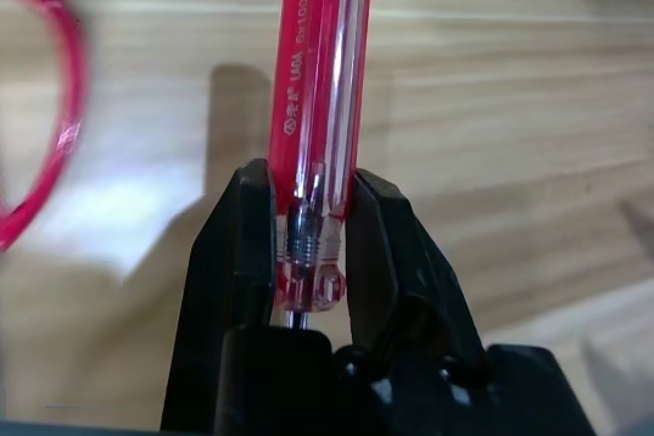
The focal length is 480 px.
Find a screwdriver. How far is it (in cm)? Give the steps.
Position in the image: (316, 121)
Edges: (271, 137), (356, 144)
Size in pixels = sqrt((356 - 271)**2 + (144 - 137)**2) = 85 px
Actual size ~ 2.0 cm
Distance = focal length * actual size / size in pixels = 480 * 2.0 / 85 = 11.3 cm
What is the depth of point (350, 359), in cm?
6.3
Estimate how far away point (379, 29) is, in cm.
19.3
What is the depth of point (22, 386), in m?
0.127
